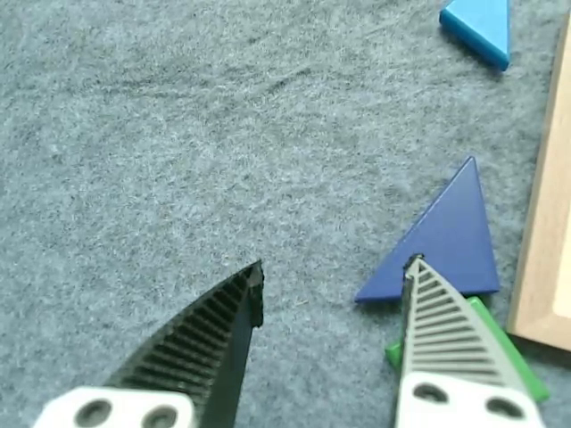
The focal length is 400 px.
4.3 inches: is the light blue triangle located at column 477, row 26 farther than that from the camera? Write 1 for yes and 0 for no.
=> 1
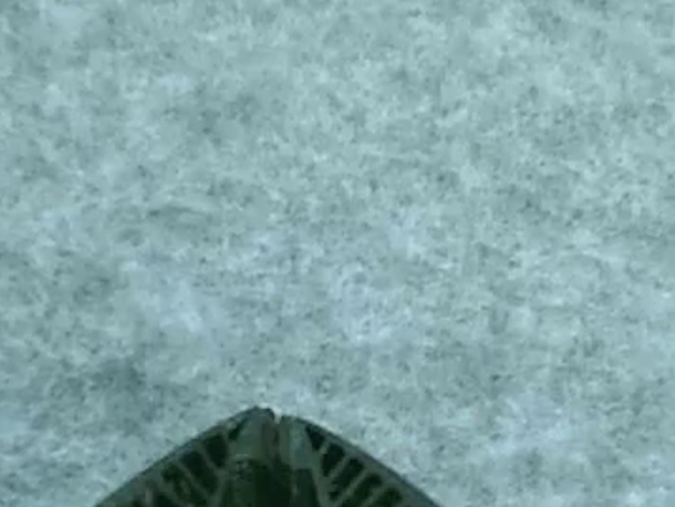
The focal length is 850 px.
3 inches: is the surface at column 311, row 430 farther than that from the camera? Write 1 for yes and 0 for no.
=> 1
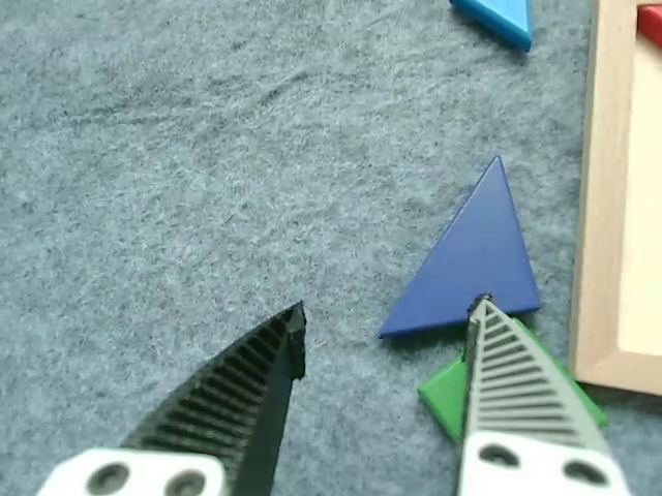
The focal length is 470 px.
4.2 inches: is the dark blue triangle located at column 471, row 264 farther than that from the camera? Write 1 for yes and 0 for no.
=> 1
